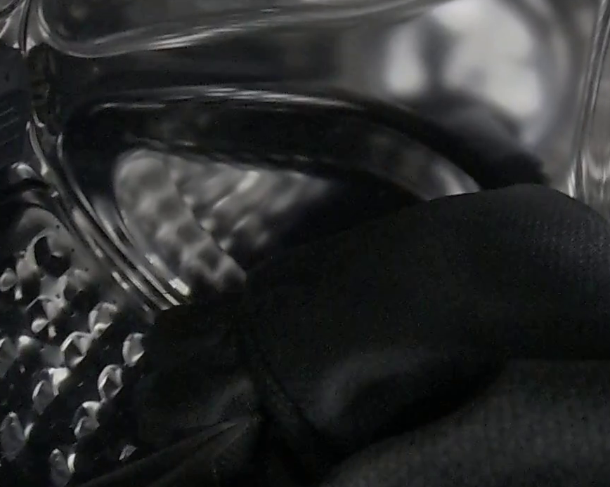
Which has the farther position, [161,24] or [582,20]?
[161,24]

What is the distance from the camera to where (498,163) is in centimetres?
14.1

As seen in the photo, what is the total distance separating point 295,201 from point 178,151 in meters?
0.071

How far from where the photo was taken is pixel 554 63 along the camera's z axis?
0.376 ft

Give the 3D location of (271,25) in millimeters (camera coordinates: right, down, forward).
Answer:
(-19, -92, 146)

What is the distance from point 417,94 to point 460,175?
4.1 centimetres

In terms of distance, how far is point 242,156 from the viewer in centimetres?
18.9

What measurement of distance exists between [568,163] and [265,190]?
0.151m

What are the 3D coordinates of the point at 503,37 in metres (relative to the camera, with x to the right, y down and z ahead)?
(0.073, -0.084, 0.117)

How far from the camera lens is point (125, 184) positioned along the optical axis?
21.9 cm

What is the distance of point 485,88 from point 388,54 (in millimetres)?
43

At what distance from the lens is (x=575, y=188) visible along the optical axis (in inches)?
5.39

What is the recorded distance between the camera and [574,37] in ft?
0.355

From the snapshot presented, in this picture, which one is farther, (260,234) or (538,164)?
(260,234)

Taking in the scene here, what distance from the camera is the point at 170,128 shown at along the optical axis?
0.636 feet

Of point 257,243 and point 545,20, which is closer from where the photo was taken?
point 545,20

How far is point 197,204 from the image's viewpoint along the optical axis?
0.217 metres

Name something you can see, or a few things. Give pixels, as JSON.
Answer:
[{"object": "black garment", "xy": [597, 408]}]
